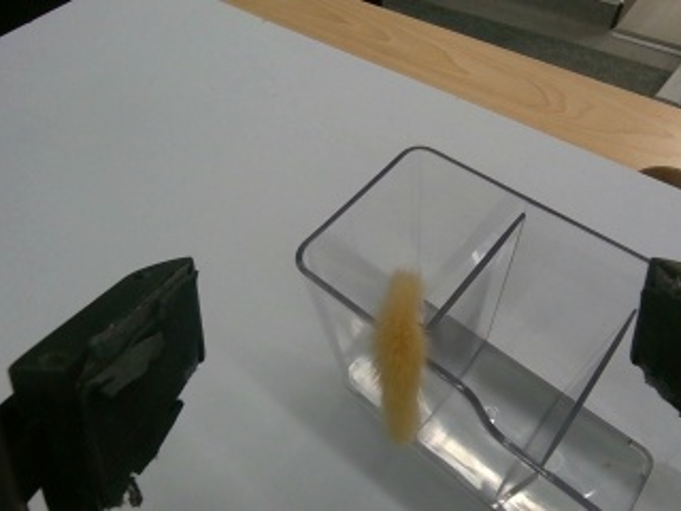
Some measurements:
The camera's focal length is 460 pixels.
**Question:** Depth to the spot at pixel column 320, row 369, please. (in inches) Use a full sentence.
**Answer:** The distance between the camera and the spot at pixel column 320, row 369 comes out to 8.8 inches.

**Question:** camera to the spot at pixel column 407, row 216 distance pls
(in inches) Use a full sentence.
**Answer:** From the look of it, the spot at pixel column 407, row 216 is 6.6 inches from the camera.

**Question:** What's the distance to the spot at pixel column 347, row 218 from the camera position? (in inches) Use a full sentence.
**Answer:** Along the camera's viewing axis, the spot at pixel column 347, row 218 is 5.7 inches out.

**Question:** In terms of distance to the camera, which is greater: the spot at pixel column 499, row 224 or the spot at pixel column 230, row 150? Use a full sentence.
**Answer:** Given the spot at pixel column 499, row 224 and the spot at pixel column 230, row 150, the farther one from the lens is the spot at pixel column 230, row 150.

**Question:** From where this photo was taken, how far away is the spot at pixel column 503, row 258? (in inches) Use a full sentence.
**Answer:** The spot at pixel column 503, row 258 sits 5.8 inches from the camera.

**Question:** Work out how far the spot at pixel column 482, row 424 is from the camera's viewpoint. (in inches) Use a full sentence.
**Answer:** From where the picture was taken, the spot at pixel column 482, row 424 is about 4.4 inches away.

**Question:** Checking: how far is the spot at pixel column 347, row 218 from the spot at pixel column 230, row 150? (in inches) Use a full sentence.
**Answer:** The spot at pixel column 347, row 218 and the spot at pixel column 230, row 150 sit about 7.9 inches from each other.

